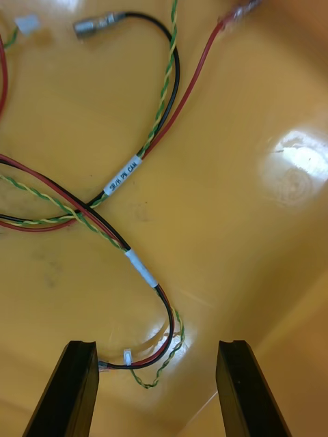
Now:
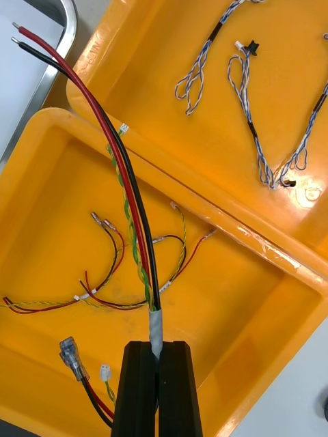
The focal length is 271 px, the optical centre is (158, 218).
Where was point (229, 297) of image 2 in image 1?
[289, 203]
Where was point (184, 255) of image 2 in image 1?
[174, 77]
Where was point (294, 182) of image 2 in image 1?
out of view
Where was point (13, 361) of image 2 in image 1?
out of view
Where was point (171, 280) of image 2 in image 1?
[141, 153]
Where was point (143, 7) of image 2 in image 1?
out of view
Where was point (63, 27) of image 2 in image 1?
out of view
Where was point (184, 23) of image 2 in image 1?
out of view
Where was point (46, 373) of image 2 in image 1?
out of view
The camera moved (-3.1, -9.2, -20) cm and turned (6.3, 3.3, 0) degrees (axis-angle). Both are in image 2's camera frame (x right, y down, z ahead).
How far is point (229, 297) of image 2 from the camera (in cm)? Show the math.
Same point in image 1: (289, 203)
Lens distortion: small
With the camera's turn undone = (289, 203) rotated by (-6.3, -3.3, 0) degrees = (270, 233)
Disparity in y = 233 - 297 = -64 px
Pixels from centre = 233 - 218 = 15 px
Depth = (focal length × move down - pixels from centre × move ahead) / disparity = (271 × (-9.2) - 15 × (-20)) / (-64) = (-2493.2 - (-300)) / (-64) = -2193.2 / (-64) = 34.3 cm
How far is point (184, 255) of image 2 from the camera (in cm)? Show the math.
Same point in image 1: (174, 77)
Lens distortion: small
With the camera's turn undone = (174, 77) rotated by (-6.3, -3.3, 0) degrees = (158, 113)
Disparity in y = 113 - 255 = -142 px
Pixels from centre = 113 - 218 = -105 px
Depth = (focal length × move down - pixels from centre × move ahead) / disparity = (271 × (-9.2) - (-105) × (-20)) / (-142) = (-2493.2 - 2100) / (-142) = -4593.2 / (-142) = 32.3 cm
